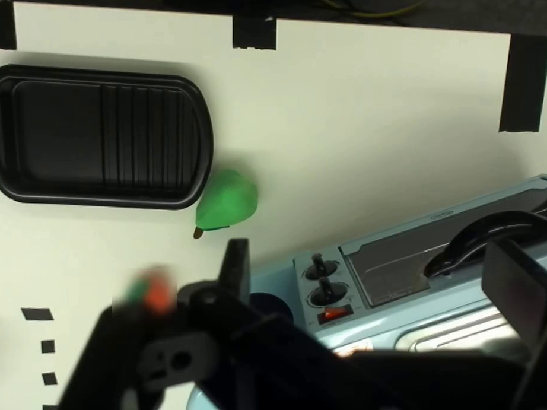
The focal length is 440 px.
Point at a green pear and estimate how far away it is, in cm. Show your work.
Location: (227, 203)
Endpoints: (216, 229), (242, 174)
Size in pixels = √((242 - 216)² + (229 - 174)²) = 61 px
Real size ≈ 7.2 cm
Depth = focal length · real size / size in pixels = 440 · 7.2 / 61 = 51.9 cm
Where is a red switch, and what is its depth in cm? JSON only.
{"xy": [334, 313], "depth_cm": 38.0}
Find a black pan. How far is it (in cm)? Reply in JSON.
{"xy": [59, 134], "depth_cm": 51.0}
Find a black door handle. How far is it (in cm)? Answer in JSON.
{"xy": [498, 222], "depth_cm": 37.0}
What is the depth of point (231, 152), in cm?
52.8
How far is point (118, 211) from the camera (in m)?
0.542
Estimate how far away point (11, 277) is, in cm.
55.9
